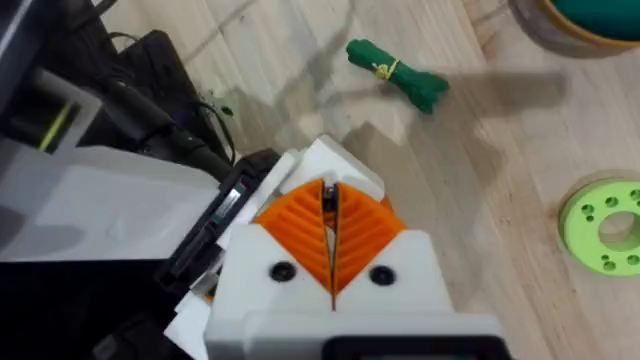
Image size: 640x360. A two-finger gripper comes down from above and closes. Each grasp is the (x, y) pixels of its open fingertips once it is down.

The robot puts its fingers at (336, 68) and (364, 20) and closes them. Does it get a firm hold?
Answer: No

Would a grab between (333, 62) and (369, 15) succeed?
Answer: No

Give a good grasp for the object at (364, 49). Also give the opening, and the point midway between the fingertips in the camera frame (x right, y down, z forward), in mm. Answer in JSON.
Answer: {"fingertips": [[381, 92], [408, 52]], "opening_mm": 44, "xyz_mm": [68, -99, 355]}

